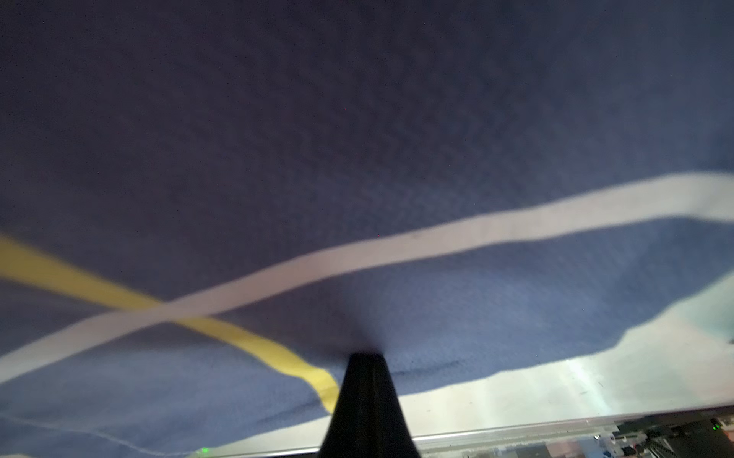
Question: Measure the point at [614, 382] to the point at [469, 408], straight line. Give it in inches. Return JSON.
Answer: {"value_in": 4.1}

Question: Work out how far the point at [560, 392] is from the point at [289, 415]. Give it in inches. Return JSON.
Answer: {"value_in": 7.3}

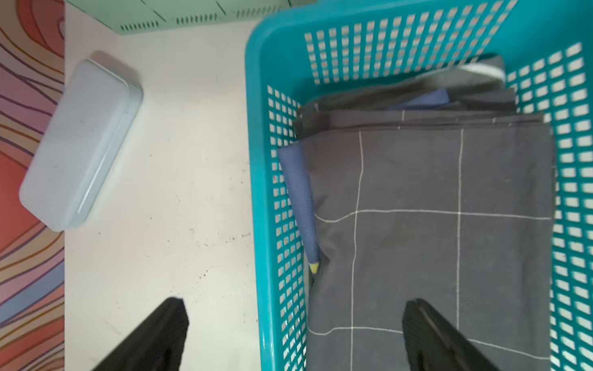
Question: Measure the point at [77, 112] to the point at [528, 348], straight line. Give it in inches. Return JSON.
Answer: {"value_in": 20.1}

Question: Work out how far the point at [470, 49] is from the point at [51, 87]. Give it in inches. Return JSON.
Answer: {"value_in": 22.0}

